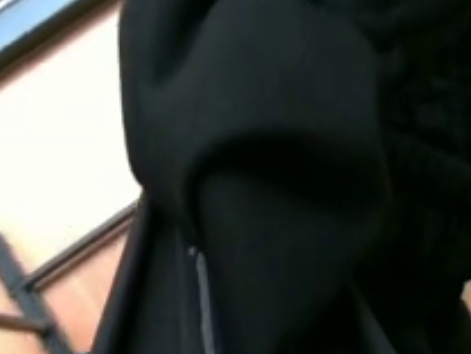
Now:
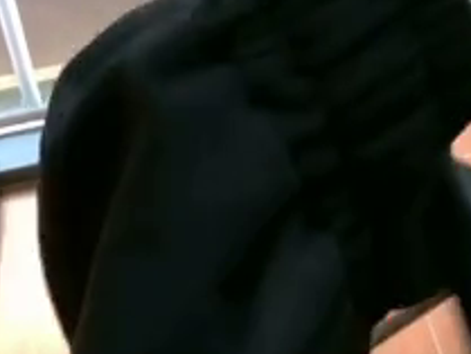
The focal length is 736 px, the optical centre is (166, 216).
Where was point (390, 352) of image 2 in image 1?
hidden
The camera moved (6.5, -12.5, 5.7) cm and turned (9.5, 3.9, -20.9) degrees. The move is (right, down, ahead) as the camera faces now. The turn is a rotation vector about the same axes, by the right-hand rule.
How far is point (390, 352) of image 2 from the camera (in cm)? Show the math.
Match in image 1: hidden, so can't triangulate
Depth by eye ~ 120.7 cm
